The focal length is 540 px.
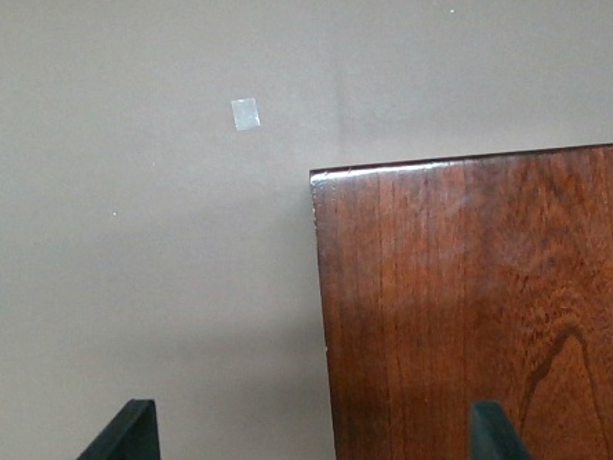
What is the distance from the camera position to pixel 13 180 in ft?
1.770

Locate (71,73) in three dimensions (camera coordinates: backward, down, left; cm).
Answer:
(-53.6, -15.5, 23.4)

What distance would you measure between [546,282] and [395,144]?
0.244 metres

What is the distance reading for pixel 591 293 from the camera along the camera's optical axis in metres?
0.335

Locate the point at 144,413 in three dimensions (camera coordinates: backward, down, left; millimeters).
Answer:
(-147, 51, 45)

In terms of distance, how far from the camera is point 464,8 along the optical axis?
533 millimetres

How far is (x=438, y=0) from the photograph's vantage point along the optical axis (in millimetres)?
532

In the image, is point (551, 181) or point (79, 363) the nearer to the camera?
point (551, 181)

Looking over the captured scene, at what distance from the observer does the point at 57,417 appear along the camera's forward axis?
0.547 metres

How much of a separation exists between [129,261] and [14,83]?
0.210 m

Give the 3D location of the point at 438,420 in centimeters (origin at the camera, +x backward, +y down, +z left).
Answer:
(-33.7, 12.2, -8.4)

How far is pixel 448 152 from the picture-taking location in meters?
0.539

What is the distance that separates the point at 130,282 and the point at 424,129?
13.16 inches

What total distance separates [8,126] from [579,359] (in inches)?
21.49

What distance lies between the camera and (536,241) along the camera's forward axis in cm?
33.3

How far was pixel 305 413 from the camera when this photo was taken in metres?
0.545

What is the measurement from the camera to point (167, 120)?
1.761 feet

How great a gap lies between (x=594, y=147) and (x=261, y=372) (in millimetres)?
367

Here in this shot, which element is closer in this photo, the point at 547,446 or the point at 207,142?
the point at 547,446

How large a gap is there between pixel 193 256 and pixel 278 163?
0.126m
